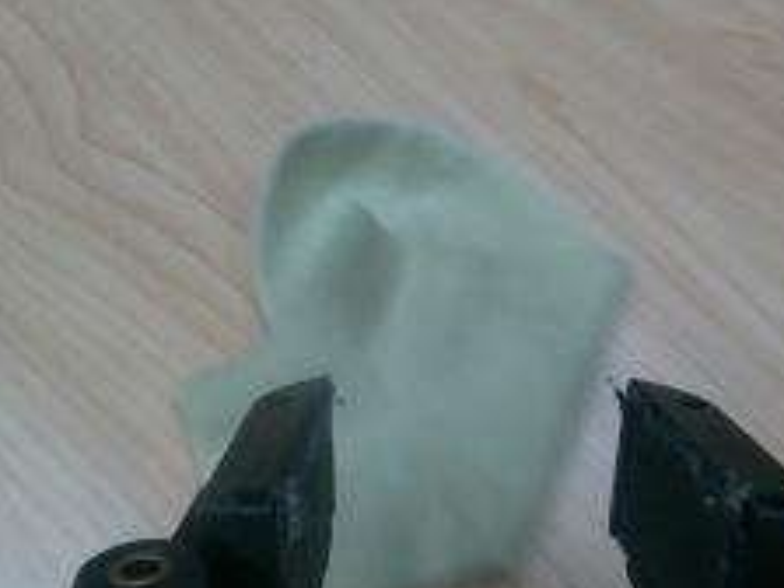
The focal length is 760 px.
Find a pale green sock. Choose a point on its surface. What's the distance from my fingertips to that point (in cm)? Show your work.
Where the fingertips would meet: pixel (461, 453), depth ≈ 11.2 cm
Pale green sock: pixel (442, 288), depth ≈ 18.4 cm
Forward = object depth - fingertip depth = 18.4 - 11.2 = 7.2 cm
Right of the fingertips ≈ 0.1 cm
Down from the fingertips ≈ -3.5 cm
Distance = √(forward² + right² + down²) = √(7.2² + 0.1² + (-3.5)²) = 8.0 cm
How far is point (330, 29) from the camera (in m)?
0.23
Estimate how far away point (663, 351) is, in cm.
18.7
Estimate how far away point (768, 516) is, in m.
0.07
